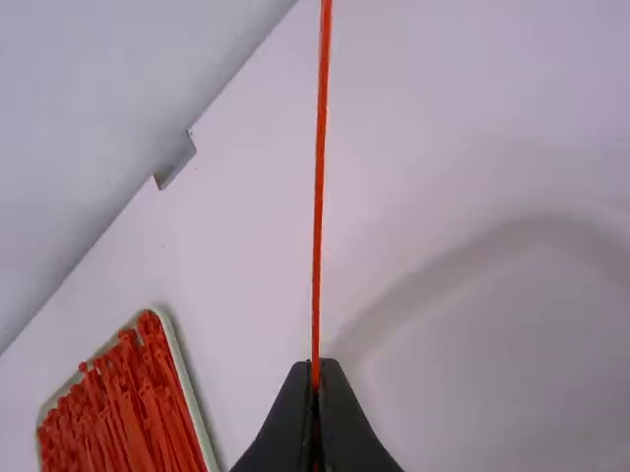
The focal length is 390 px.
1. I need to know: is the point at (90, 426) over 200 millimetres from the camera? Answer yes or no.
yes
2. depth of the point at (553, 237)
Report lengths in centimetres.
20.3
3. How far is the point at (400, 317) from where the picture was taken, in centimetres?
24.3
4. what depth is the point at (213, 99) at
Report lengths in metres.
0.410
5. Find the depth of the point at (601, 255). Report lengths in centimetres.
18.9
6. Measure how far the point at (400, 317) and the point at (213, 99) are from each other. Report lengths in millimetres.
306
